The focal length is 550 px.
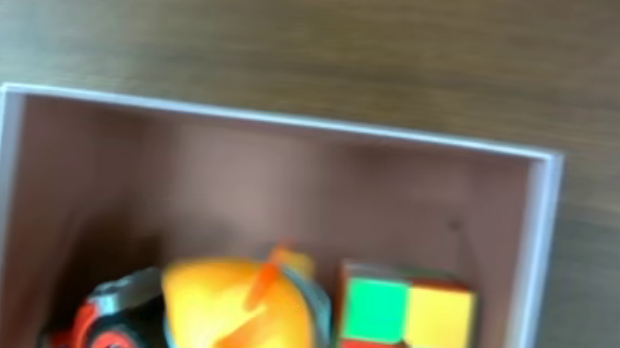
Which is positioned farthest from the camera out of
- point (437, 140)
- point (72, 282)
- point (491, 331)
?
point (72, 282)

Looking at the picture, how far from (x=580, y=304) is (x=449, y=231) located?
2.68 inches

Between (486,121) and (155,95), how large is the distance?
0.531ft

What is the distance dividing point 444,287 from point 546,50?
0.12 m

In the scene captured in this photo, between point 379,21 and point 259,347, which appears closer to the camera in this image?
point 259,347

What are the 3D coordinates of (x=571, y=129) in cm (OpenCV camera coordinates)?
(11.9, -2.0, 27.8)

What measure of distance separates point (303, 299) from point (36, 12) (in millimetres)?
205

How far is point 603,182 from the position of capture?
0.914 feet

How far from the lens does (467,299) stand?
0.745ft

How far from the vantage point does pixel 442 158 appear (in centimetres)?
27.7

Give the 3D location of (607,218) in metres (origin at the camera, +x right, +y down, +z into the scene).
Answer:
(0.135, 0.021, 0.279)

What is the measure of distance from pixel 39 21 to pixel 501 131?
0.24 meters

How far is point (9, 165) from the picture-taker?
0.19 metres

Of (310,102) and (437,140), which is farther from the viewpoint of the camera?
(310,102)

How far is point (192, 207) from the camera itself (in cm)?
27.6

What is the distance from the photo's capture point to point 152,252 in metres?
0.28

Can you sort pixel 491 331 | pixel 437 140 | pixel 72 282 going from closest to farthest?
pixel 437 140, pixel 491 331, pixel 72 282

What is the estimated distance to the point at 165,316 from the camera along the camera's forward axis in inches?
9.02

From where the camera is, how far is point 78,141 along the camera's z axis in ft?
0.81

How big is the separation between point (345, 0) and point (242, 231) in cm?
12.4

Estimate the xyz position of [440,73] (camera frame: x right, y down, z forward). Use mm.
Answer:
(61, -48, 277)

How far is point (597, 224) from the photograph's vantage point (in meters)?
0.28

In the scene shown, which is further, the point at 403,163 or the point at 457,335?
the point at 403,163
